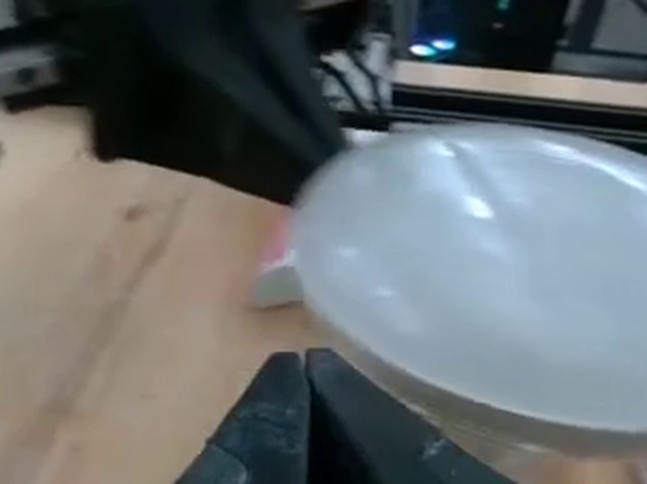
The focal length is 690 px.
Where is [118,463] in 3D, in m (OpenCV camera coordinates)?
(-0.086, 0.093, 0.279)

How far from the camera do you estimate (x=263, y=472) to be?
65 mm

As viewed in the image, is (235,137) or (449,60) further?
(449,60)

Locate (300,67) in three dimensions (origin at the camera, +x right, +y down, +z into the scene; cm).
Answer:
(-0.7, -4.7, 19.0)

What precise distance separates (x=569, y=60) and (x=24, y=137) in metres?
2.732

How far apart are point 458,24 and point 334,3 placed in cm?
218.7

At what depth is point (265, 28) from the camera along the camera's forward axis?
0.192 m

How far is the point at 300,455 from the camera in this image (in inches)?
2.76

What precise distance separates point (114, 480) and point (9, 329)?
0.371 ft

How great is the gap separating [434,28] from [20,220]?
209.2 cm

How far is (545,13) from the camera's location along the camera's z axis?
2.358 meters

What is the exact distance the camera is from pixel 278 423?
0.077m

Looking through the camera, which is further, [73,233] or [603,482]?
[73,233]

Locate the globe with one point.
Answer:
(556, 286)

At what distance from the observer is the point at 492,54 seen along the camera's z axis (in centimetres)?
234.6

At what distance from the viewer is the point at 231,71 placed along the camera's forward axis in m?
0.179

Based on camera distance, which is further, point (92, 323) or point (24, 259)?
point (24, 259)

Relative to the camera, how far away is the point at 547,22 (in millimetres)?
2380
